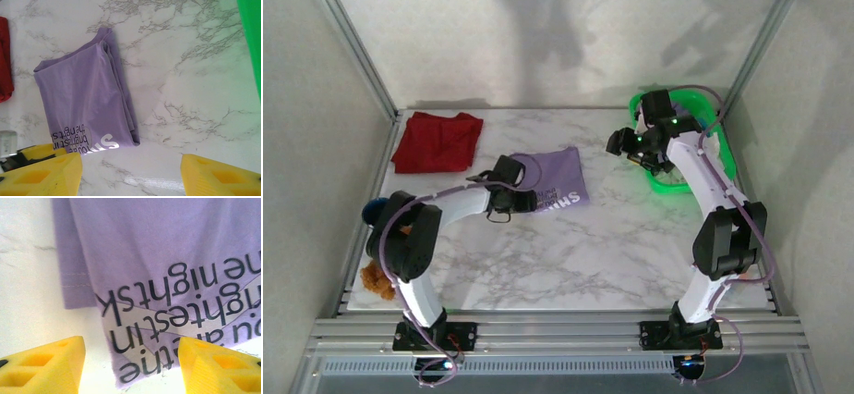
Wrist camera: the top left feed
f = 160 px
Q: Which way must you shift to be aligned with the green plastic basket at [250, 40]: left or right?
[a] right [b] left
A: a
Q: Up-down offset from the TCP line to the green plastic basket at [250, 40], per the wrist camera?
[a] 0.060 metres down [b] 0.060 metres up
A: b
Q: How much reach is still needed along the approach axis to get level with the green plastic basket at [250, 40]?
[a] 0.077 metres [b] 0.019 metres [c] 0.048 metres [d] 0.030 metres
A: a
